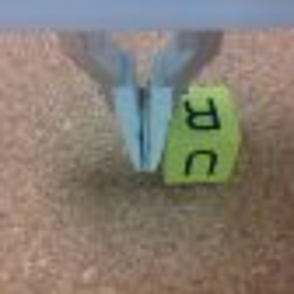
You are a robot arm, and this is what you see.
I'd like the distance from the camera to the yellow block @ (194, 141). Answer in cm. The yellow block @ (194, 141) sits about 16.3 cm away.
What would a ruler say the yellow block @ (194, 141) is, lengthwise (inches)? 1.8 in, roughly.
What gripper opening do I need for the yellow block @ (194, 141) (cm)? Around 3.2 cm, I'd say.
